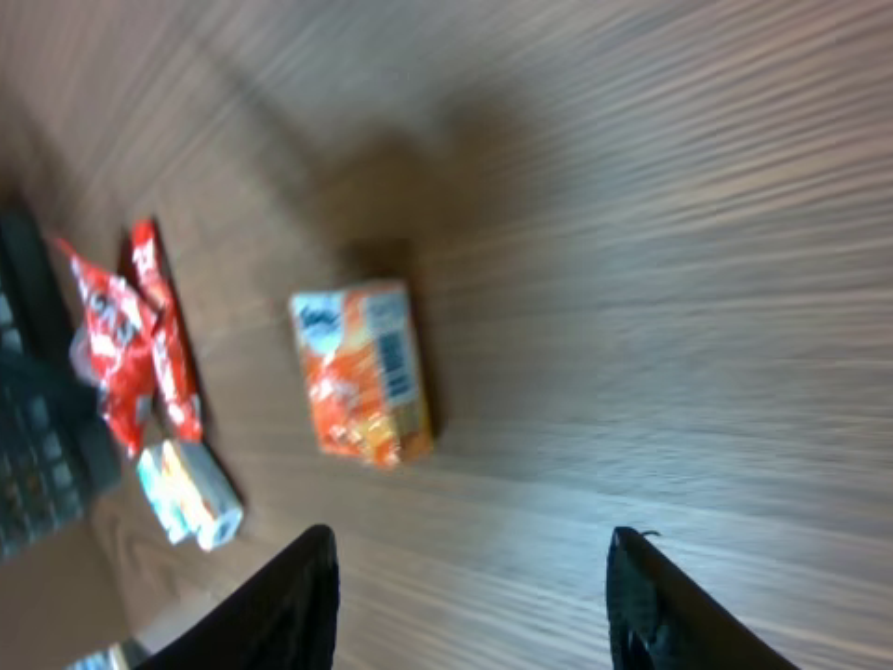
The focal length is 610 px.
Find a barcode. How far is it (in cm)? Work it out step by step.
Pixel: (393, 354)
Edges: (389, 333), (401, 401)
Span in the image = sqrt((401 - 389)**2 + (401 - 333)**2) = 69 px
Physical span ~ 2.8 cm
Depth = focal length * physical span / span in the image = 610 * 2.8 / 69 = 24.8 cm
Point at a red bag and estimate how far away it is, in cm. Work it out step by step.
Pixel: (170, 347)
Edges: (137, 223), (191, 440)
Span in the image = sqrt((191 - 137)**2 + (440 - 223)**2) = 224 px
Physical span ~ 15.4 cm
Depth = focal length * physical span / span in the image = 610 * 15.4 / 224 = 41.9 cm
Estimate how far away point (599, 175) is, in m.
0.173
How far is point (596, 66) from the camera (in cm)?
16.4
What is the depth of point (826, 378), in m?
0.147
